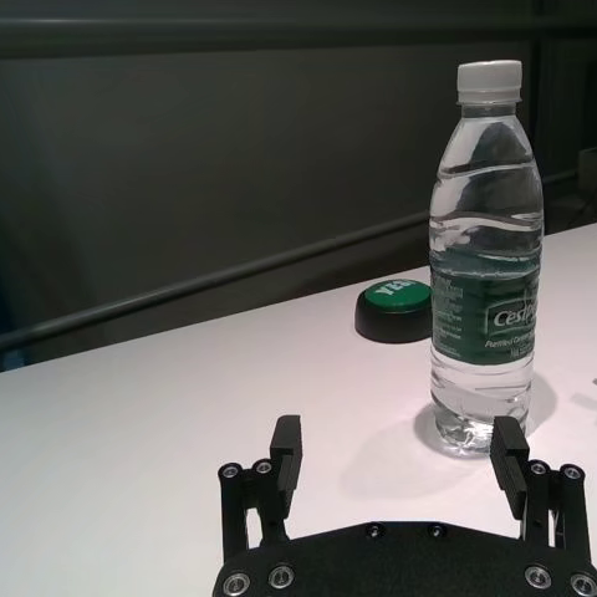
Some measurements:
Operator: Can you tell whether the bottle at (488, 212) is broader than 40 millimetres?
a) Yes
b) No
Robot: a)
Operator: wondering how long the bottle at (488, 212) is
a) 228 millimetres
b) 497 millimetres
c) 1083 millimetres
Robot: a)
